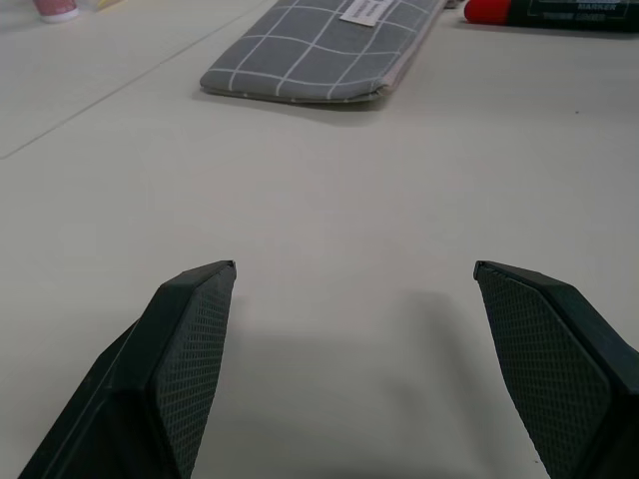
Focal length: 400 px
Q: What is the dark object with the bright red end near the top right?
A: A marker pen.
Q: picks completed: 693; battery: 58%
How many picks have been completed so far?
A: So far, 693 picks have been completed.
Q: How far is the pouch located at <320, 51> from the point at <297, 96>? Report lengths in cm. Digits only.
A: 4.5
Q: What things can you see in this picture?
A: A grey fabric item, a red-and-black marker, part of a small pink and white object, a bit of something yellowish and two dark gripper fingers can be seen around a pale tabletop.
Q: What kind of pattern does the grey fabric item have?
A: It has a grid of thin white lines crossing over the grey.
